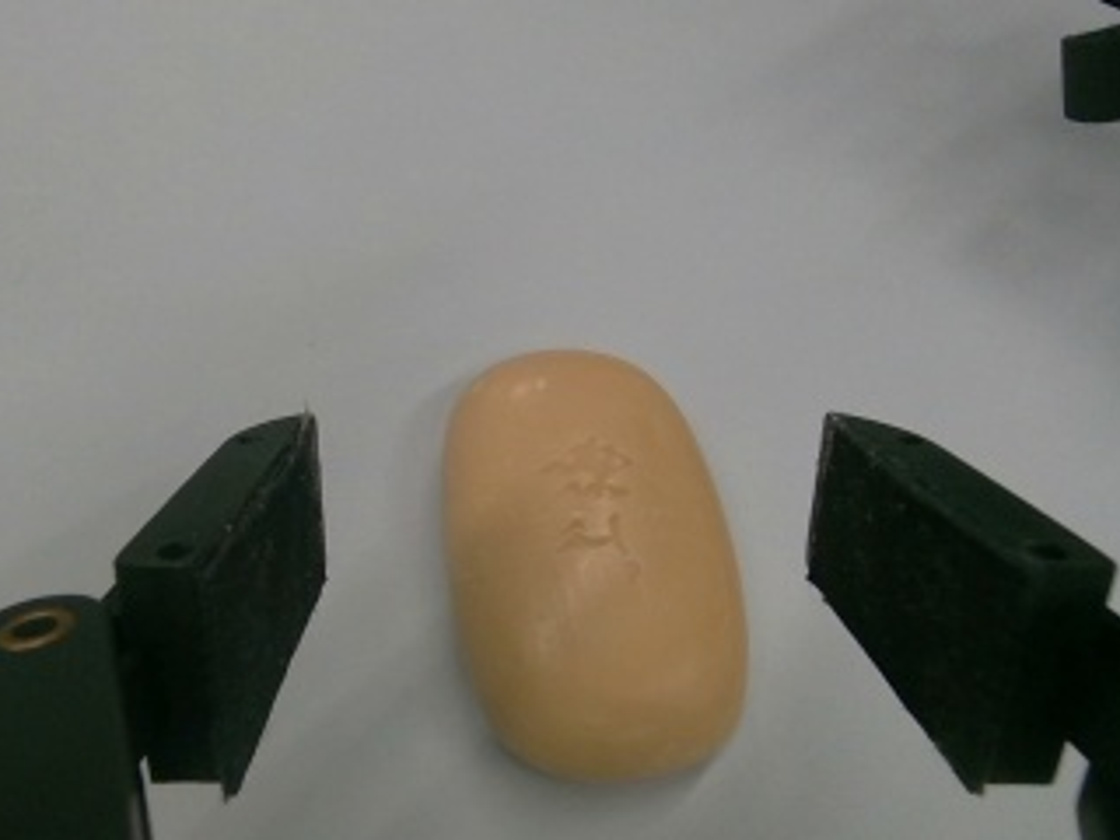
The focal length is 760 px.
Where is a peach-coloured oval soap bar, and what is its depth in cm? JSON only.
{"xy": [596, 565], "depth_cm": 14.2}
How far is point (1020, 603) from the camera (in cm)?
6.6
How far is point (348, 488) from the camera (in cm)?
17.2
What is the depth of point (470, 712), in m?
0.15
